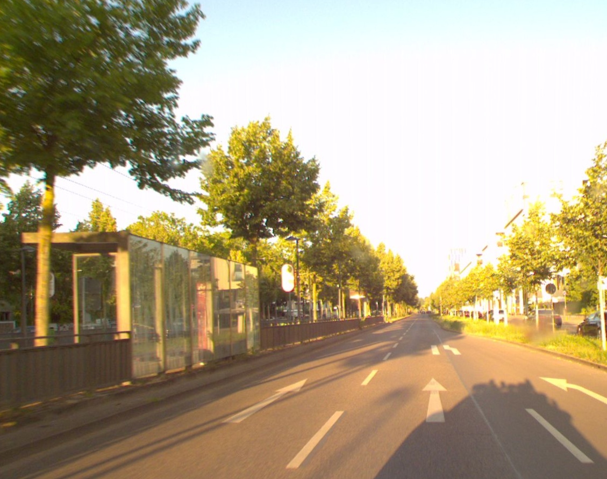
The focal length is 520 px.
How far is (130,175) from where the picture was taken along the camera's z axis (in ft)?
31.8

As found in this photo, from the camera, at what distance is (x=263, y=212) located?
687 inches

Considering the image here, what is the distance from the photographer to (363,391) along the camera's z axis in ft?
33.0

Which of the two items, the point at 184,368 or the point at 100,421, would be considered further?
the point at 184,368

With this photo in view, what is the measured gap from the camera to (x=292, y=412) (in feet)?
26.8

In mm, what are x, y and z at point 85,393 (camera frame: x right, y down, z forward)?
(-3227, 2381, 8627)

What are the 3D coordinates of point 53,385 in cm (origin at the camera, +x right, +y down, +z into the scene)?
(-334, 203, 787)

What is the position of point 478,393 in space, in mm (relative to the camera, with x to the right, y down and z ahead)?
(3283, 2848, 9103)

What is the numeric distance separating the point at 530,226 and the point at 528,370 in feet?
50.4

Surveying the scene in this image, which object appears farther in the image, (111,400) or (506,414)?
(111,400)

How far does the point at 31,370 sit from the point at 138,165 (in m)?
3.42

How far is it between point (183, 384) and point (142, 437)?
4128 mm

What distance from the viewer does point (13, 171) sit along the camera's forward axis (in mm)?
8484

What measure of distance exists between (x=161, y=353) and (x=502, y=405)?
680 cm

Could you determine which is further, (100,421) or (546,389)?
(546,389)

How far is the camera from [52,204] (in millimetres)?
9180

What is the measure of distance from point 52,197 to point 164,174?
65.6 inches

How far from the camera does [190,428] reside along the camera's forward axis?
737 cm

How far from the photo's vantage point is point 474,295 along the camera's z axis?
5417 cm

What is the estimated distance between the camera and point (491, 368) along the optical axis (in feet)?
43.9

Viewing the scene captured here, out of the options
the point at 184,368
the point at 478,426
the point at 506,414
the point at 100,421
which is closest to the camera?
the point at 478,426

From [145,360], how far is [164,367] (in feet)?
1.31

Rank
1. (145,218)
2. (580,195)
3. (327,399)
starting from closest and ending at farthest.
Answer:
1. (327,399)
2. (580,195)
3. (145,218)
